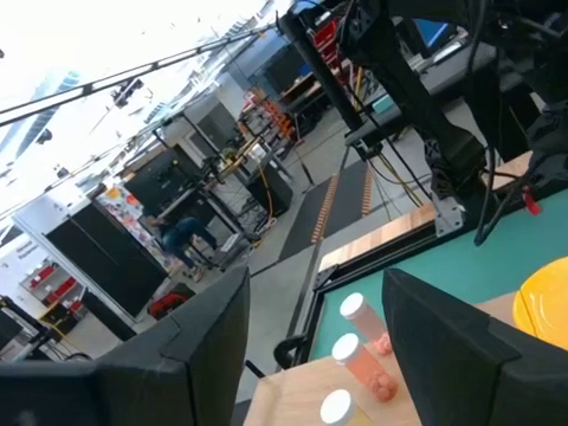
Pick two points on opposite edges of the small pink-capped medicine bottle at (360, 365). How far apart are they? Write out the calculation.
Physical size ≈ 6.7 cm
Endpoints: (338, 339), (389, 399)
Apparent size = √((389 − 338)² + (399 − 339)²) = 79 px
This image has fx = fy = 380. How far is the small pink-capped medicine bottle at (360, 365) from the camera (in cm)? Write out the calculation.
Distance = focal length × physical size / apparent size = 380 × 6.7 / 79 = 32.2 cm
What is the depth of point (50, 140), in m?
4.447
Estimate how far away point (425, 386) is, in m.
0.081
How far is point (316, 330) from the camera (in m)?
0.762
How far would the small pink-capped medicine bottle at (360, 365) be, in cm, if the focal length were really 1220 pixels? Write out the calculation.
Distance = focal length × physical size / apparent size = 1220 × 6.7 / 79 = 103.5 cm
